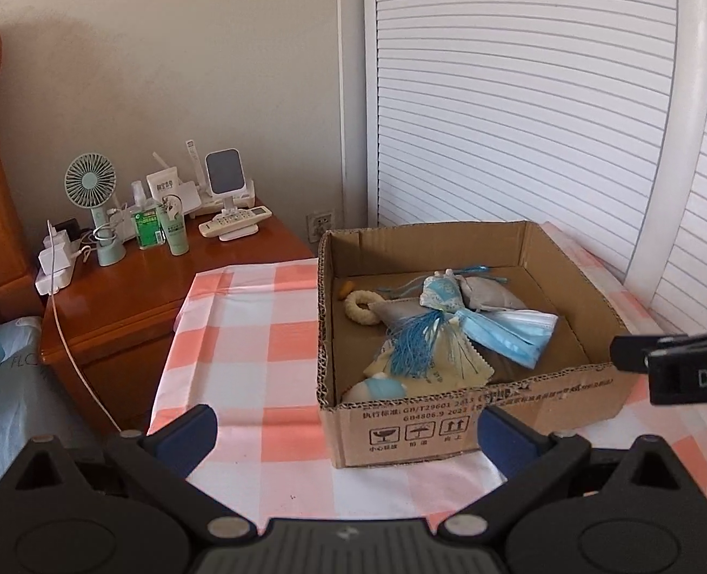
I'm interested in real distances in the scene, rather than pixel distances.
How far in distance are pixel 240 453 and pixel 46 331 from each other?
46.2 centimetres

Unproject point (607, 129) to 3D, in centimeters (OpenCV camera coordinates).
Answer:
(36.1, -23.1, 45.9)

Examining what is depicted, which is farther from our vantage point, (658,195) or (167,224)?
(167,224)

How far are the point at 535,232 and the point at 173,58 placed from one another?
795 mm

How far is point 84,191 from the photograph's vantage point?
59.5 cm

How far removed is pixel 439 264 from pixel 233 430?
0.990 feet

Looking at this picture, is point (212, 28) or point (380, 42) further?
point (380, 42)

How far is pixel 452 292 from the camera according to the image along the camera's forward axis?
1.287 feet

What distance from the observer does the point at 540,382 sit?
0.793ft

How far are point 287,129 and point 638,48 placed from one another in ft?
2.605

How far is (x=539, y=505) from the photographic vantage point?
2.56 inches

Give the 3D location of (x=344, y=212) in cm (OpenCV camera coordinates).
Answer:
(-2.5, -21.5, 115.0)

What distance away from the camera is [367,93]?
96.5cm

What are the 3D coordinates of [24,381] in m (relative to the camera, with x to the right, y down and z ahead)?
(-0.500, 0.134, 0.448)

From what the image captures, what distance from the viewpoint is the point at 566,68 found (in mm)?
479

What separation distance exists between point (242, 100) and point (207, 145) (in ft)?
0.444

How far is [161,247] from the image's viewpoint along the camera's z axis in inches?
27.51

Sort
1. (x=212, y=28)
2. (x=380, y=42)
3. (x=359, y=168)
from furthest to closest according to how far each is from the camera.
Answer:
(x=359, y=168)
(x=380, y=42)
(x=212, y=28)

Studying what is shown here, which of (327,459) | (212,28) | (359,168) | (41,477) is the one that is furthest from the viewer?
(359,168)

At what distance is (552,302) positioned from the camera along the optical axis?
0.413 meters

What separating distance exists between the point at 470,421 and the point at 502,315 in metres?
0.134

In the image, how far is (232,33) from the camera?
29.53 inches

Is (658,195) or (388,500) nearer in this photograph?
(388,500)
